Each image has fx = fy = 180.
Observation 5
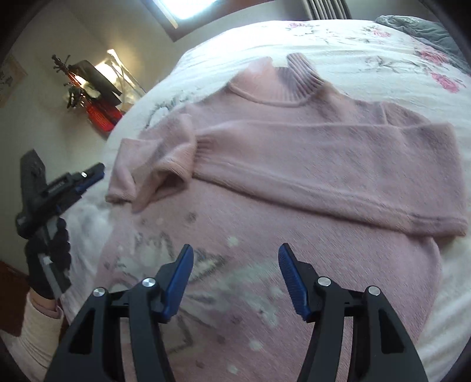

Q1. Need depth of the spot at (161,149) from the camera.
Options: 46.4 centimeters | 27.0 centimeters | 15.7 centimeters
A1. 27.0 centimeters

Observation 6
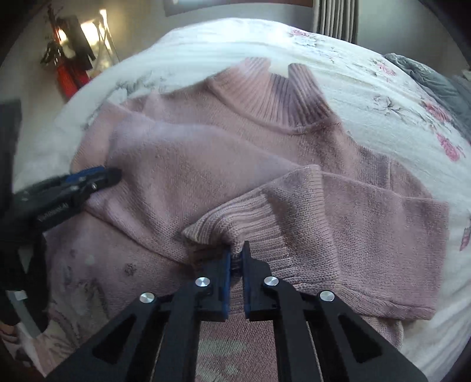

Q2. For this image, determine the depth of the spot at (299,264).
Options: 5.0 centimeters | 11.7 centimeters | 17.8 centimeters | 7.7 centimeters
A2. 11.7 centimeters

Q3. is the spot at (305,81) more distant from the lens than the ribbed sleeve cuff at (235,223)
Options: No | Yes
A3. Yes

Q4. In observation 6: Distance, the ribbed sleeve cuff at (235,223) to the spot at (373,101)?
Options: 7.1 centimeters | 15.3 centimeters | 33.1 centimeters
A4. 33.1 centimeters

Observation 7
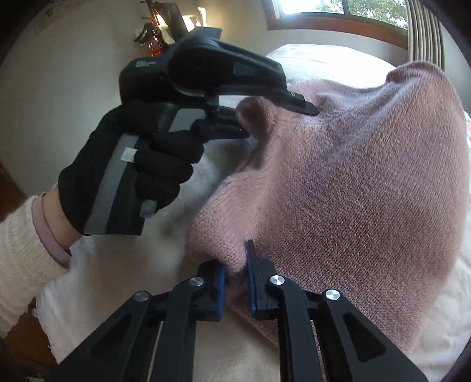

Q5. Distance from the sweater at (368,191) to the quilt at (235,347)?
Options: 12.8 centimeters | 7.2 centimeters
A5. 12.8 centimeters

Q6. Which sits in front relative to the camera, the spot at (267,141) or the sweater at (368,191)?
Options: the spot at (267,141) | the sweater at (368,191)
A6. the sweater at (368,191)

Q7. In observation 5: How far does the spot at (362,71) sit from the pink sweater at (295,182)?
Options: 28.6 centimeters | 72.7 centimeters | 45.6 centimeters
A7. 28.6 centimeters

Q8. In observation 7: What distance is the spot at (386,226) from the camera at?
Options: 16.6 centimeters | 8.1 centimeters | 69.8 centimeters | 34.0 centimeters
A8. 8.1 centimeters

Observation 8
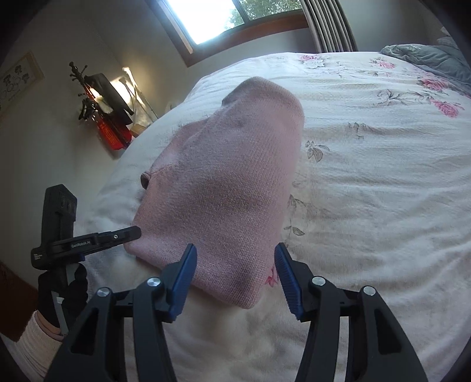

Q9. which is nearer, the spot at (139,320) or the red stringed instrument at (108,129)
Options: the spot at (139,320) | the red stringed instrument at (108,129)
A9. the spot at (139,320)

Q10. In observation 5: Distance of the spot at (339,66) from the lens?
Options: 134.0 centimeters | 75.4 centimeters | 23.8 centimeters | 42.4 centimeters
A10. 23.8 centimeters

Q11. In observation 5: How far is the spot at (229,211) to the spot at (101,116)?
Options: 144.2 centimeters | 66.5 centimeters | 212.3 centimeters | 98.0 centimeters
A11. 212.3 centimeters

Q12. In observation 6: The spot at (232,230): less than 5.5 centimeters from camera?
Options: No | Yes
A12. No

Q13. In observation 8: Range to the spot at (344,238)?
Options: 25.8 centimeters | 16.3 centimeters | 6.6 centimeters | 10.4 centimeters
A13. 16.3 centimeters

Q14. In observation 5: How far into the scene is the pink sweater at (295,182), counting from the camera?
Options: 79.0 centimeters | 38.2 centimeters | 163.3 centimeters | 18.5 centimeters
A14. 18.5 centimeters

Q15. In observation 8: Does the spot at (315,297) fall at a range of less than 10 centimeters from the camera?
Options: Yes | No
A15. Yes

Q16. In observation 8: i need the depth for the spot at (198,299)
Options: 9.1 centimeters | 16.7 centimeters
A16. 16.7 centimeters

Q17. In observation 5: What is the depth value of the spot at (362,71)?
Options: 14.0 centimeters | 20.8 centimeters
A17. 20.8 centimeters

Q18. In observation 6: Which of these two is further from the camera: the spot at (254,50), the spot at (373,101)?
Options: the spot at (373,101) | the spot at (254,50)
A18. the spot at (254,50)

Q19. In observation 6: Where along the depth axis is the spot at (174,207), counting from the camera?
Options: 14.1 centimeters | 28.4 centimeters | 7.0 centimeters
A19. 14.1 centimeters

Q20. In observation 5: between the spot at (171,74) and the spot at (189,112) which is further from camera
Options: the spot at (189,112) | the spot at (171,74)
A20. the spot at (171,74)

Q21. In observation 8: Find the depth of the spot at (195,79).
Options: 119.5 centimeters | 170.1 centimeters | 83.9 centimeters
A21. 170.1 centimeters

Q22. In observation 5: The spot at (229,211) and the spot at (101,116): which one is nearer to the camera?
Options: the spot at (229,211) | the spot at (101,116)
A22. the spot at (229,211)

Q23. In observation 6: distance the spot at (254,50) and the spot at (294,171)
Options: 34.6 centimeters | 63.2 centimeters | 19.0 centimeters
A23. 34.6 centimeters

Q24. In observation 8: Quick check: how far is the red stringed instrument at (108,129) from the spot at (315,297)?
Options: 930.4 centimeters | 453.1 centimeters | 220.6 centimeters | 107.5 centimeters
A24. 220.6 centimeters

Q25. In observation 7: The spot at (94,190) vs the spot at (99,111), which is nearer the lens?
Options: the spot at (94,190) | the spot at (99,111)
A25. the spot at (94,190)

